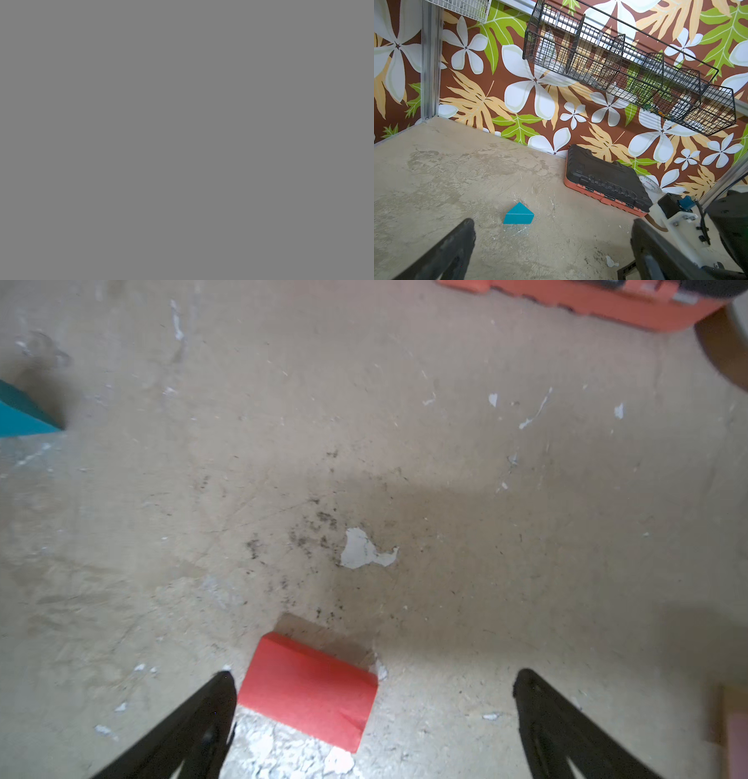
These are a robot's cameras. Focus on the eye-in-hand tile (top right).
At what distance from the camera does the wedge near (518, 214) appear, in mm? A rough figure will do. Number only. 314
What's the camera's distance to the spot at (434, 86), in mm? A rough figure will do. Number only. 506
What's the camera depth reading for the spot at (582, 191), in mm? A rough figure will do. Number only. 473
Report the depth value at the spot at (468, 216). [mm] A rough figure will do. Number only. 300
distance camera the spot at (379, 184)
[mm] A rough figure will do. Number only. 282
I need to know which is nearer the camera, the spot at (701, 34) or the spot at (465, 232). spot at (465, 232)
